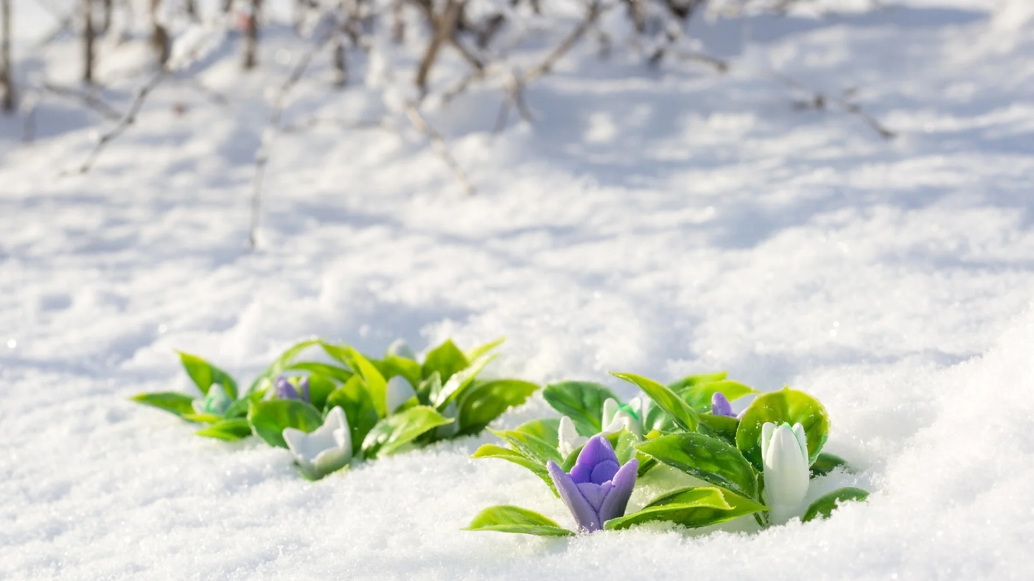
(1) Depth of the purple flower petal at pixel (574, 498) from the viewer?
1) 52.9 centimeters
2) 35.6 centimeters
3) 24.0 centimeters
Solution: 1)
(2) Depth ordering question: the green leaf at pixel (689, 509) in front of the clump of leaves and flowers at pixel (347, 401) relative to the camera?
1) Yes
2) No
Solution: 1)
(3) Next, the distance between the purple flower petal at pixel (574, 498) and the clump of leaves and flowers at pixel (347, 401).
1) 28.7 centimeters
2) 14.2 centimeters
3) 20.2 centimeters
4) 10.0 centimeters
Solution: 3)
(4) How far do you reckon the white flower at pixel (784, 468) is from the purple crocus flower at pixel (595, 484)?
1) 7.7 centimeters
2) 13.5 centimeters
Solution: 1)
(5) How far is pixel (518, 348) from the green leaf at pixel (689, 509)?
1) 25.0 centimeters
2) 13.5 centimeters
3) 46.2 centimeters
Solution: 1)
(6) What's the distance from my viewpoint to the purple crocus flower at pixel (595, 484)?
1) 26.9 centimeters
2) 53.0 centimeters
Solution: 2)
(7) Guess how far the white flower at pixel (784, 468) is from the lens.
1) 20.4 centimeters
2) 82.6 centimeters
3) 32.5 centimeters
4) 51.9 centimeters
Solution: 4)
